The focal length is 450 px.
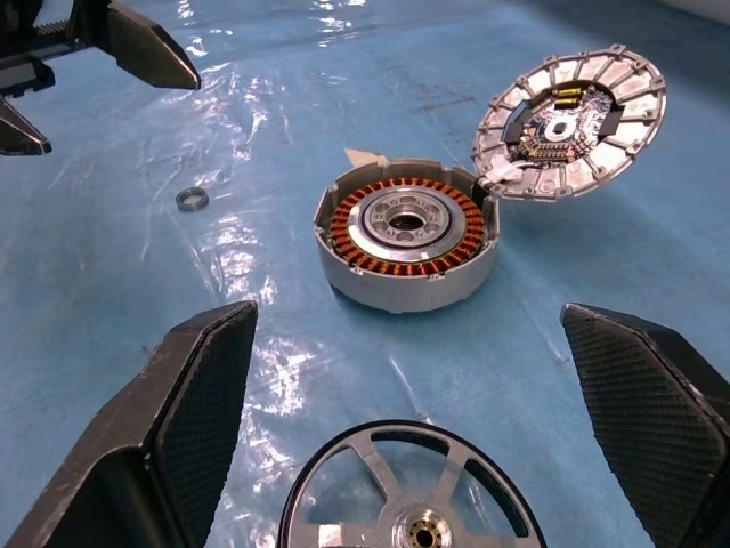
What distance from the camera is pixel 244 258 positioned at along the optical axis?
25.8 cm

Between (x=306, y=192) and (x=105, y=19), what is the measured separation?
0.140 m

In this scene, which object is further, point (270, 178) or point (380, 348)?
point (270, 178)

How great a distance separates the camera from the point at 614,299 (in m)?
0.226

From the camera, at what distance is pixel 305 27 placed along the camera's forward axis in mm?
515

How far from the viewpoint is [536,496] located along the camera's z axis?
16.4 cm

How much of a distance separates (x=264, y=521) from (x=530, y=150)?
0.683 ft

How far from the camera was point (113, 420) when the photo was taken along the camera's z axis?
0.062 metres

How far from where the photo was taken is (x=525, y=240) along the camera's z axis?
259mm

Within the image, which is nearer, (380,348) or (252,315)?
(252,315)

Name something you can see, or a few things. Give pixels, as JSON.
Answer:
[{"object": "small metal ring", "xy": [193, 198]}]

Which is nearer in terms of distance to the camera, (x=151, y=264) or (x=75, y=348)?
(x=75, y=348)

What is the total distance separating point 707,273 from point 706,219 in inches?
1.86

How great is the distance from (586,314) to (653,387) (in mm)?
22

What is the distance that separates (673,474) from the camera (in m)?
0.067

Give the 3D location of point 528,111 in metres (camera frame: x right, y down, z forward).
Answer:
(0.092, -0.089, 0.242)

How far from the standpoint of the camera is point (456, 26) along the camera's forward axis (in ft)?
1.631

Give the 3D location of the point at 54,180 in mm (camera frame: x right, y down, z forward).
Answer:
(-222, -69, 325)
